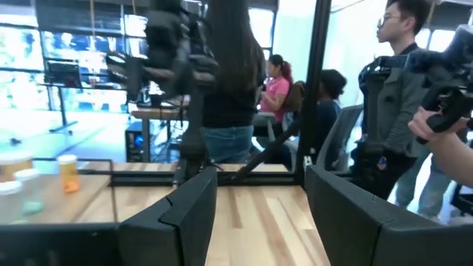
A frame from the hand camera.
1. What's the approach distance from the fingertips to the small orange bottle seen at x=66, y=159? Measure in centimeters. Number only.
26.1
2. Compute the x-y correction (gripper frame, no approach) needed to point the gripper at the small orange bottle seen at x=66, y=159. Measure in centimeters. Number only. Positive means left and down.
+29.9, +11.9
